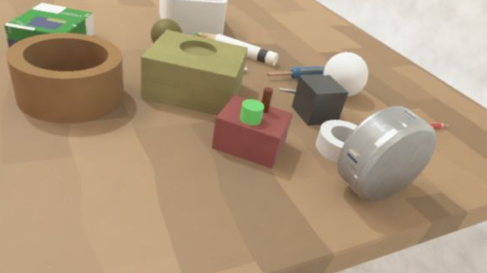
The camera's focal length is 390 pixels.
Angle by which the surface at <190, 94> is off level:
90 deg
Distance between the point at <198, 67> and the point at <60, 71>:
16 cm
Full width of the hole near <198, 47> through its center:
4 cm
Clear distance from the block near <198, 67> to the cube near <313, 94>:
7 cm
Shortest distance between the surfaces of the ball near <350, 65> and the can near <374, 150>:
13 cm
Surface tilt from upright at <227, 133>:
0 deg
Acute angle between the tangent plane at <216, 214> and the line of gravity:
90 deg
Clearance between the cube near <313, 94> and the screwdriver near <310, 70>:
6 cm
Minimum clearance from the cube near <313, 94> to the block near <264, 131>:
5 cm
